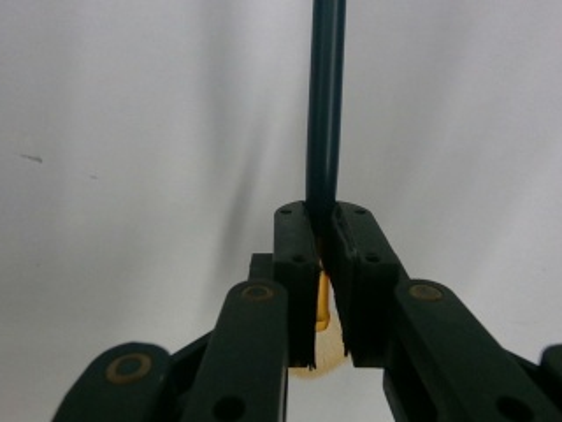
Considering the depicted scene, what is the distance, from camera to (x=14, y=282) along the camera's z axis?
14.2cm

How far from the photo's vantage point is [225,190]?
0.14m

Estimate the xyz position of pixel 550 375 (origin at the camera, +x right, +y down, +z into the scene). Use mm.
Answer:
(38, 23, 53)

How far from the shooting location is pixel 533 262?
0.18 metres

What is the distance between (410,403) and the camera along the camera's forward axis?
0.06 metres

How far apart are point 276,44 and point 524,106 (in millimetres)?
101

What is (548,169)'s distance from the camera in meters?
0.16

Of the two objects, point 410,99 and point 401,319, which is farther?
point 410,99

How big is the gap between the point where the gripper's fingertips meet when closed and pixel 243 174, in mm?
42

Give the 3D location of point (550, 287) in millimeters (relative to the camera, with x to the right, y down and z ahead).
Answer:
(139, 39, 193)

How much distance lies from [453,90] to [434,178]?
0.113 ft

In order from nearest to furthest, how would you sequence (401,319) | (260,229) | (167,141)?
1. (401,319)
2. (167,141)
3. (260,229)

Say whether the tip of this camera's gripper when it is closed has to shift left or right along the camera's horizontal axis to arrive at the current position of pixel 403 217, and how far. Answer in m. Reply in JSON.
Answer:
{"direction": "right", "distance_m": 0.040}

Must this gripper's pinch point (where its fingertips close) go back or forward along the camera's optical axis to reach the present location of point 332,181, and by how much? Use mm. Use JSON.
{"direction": "back", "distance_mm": 25}

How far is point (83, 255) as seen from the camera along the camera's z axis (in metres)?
0.14

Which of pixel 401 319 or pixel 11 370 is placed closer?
pixel 401 319

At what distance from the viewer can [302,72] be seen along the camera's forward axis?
128 mm

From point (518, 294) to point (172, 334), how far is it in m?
0.17

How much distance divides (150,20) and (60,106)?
1.53 inches

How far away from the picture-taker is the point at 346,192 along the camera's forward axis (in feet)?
0.49

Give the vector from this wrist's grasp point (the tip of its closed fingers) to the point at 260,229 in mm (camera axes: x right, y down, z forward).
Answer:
(-19, 1, 38)

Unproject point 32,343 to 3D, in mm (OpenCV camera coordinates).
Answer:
(-100, 53, 154)

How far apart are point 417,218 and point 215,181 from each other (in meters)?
0.09

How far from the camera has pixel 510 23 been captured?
5.23 inches

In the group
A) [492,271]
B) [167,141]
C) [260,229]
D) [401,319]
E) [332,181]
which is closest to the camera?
[401,319]

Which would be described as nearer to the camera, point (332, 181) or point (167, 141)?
point (332, 181)

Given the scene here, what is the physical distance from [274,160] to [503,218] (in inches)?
4.26
